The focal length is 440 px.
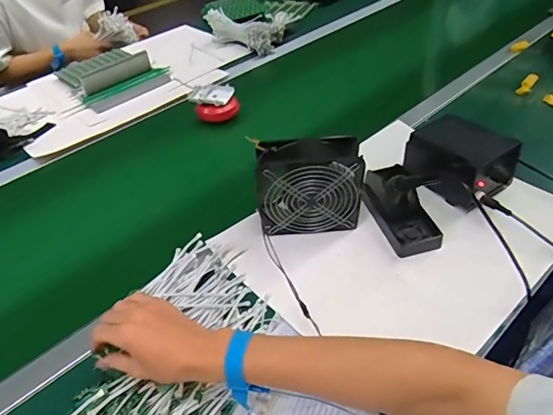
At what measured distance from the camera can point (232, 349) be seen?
0.46 m

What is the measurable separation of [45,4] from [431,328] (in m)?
1.32

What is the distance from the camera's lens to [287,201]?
0.64 meters

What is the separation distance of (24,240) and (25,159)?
0.27m

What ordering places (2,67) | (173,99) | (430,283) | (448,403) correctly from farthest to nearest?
1. (2,67)
2. (173,99)
3. (430,283)
4. (448,403)

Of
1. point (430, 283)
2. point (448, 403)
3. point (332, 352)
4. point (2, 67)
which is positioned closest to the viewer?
point (448, 403)

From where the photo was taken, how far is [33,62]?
1237mm

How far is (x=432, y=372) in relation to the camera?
39.0 centimetres

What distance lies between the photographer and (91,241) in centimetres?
113.1

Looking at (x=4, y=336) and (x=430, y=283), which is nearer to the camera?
(x=430, y=283)

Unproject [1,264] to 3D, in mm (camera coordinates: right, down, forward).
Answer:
(-629, 131, 1026)

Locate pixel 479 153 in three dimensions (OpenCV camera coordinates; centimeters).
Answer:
(31.3, -8.2, 68.1)

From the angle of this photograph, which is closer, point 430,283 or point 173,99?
point 430,283

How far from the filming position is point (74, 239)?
1113 millimetres

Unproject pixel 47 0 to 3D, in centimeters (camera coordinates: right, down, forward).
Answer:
(-65.1, -58.9, 127.2)

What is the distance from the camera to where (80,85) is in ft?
3.36

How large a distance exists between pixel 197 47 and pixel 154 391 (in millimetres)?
942

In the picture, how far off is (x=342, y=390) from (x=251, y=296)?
0.737 feet

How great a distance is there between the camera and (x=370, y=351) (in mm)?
417

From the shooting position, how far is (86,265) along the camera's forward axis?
113.4 cm

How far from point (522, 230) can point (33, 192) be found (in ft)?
3.32

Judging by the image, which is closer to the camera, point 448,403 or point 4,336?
point 448,403

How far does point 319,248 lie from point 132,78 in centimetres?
67.4
